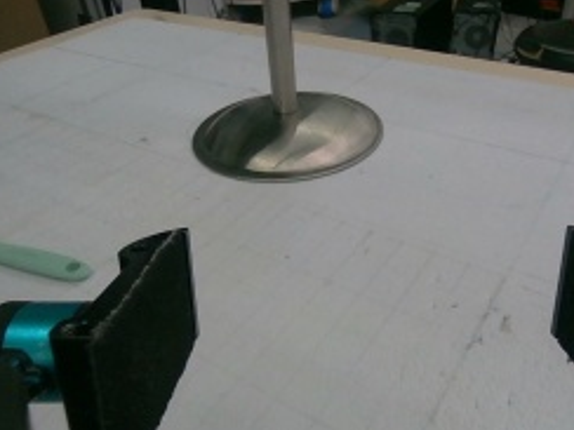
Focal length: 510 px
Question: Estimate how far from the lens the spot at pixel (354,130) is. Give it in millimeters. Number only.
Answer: 386

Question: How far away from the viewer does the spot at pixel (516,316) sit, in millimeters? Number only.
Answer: 233

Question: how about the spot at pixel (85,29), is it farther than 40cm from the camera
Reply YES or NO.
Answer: YES.

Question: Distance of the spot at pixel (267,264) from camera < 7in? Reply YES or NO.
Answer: NO.

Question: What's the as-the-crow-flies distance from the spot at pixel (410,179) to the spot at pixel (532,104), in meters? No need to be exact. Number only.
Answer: 0.16

